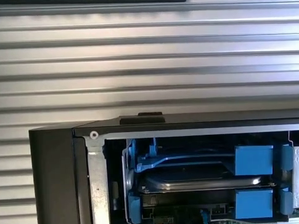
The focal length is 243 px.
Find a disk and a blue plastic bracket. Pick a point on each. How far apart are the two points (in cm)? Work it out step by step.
Disk: at (200, 179), depth ≈ 17.7 cm
Blue plastic bracket: at (254, 160), depth ≈ 16.6 cm
Difference in the image plane ≈ 3.9 cm
Depth difference = 17.7 − 16.6 = 1.1 cm
Distance = √(difference in the image plane² + depth difference²) = √(3.9² + 1.1²) = 4.1 cm
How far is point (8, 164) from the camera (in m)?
0.319
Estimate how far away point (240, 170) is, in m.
0.166
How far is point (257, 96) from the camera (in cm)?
32.5
